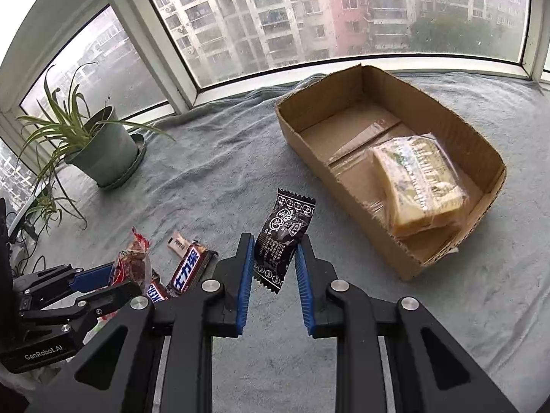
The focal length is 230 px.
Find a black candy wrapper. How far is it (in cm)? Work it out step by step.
Pixel: (280, 238)
Opposite edges: (260, 283), (299, 194)
Size in the image = √((299 − 260)² + (283 − 194)²) = 97 px
Actual size ≈ 5.2 cm
Distance = focal length × actual size / size in the image = 230 × 5.2 / 97 = 12.3 cm
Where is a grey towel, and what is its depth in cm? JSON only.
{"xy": [202, 185], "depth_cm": 32.9}
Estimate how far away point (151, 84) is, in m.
0.442
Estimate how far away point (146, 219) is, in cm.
32.1
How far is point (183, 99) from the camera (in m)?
0.436
